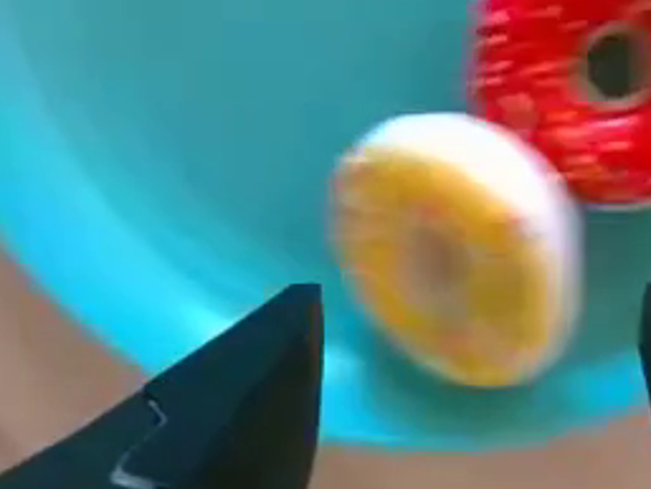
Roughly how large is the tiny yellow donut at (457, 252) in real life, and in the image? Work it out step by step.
True span ≈ 4.7 cm
Opposite edges: (457, 115), (457, 383)
Apparent span = 383 − 115 = 268 px
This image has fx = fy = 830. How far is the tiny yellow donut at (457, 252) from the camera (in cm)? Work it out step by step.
Depth = focal length × true span ÷ apparent span = 830 × 4.7 ÷ 268 = 14.6 cm
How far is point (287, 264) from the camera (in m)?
0.172
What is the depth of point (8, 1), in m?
0.174
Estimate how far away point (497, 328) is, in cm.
13.4
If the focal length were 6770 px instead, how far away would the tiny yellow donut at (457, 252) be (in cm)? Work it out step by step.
Depth = focal length × true span ÷ apparent span = 6770 × 4.7 ÷ 268 = 118.7 cm
